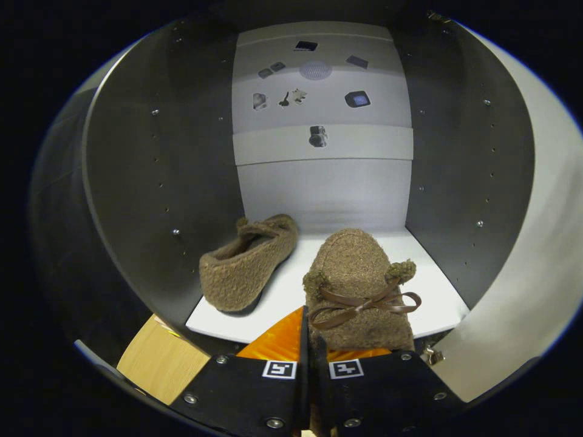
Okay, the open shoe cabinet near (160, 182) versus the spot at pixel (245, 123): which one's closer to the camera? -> the open shoe cabinet near (160, 182)
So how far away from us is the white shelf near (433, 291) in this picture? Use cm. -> about 18.6cm
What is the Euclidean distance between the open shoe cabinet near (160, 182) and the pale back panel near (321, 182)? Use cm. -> about 26.7cm
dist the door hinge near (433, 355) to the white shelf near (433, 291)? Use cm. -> about 11.1cm
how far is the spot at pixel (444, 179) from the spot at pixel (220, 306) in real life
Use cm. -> about 33.5cm
